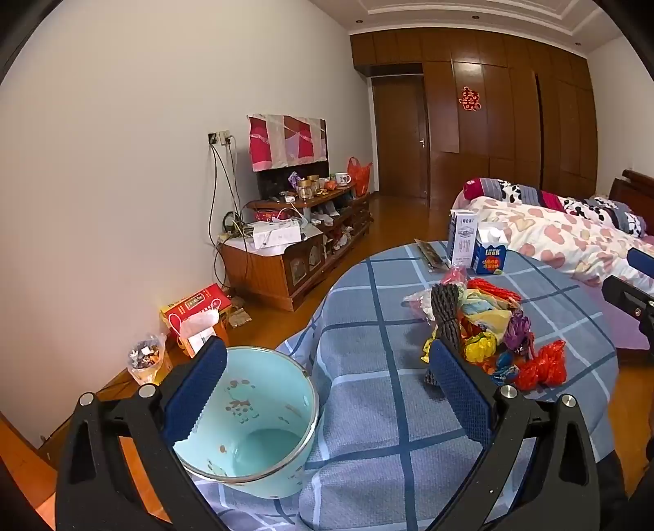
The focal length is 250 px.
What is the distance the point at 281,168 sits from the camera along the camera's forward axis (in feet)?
5.318

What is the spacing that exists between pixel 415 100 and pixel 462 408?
4.332m

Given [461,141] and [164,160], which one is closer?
[164,160]

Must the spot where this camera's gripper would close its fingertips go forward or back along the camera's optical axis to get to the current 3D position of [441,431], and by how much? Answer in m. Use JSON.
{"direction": "forward", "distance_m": 0.074}

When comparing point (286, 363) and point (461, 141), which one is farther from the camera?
point (461, 141)

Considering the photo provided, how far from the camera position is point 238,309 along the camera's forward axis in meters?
1.470

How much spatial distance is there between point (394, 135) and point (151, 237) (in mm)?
3851

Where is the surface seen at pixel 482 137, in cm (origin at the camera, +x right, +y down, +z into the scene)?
(204.9, -174.5, 254.3)

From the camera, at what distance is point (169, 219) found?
1127 millimetres

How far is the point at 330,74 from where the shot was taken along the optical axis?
2309 millimetres

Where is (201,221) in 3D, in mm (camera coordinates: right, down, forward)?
(-736, -272, 1323)

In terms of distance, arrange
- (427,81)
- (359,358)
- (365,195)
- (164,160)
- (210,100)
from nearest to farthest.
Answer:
(359,358) < (164,160) < (210,100) < (365,195) < (427,81)

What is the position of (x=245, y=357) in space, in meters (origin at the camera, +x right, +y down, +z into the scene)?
(-0.130, 0.141, 0.370)

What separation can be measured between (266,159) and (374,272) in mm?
1239

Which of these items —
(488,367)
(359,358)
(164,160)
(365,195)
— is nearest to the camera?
(488,367)

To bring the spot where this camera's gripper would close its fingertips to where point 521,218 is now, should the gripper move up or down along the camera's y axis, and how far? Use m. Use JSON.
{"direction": "up", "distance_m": 0.251}

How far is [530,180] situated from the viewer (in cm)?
243.3

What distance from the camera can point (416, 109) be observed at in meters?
3.231

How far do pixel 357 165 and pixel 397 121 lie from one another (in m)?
2.106

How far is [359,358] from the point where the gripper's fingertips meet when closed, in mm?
212

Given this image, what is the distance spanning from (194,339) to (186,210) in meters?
0.723

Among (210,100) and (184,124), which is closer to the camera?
(184,124)

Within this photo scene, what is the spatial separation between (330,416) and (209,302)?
106.2 cm

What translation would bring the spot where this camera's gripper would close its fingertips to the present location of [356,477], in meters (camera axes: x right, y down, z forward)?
(0.030, 0.183, 0.064)

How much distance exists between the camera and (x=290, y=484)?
252 millimetres

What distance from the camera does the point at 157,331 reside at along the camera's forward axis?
3.644ft

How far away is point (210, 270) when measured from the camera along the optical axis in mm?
1431
